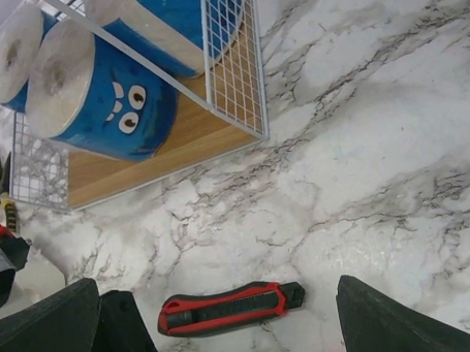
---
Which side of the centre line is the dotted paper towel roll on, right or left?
Left.
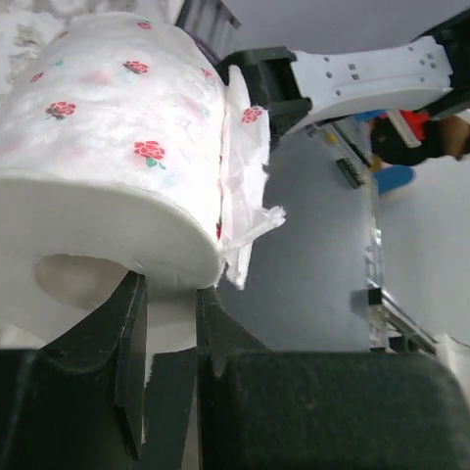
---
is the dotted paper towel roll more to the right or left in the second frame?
Left.
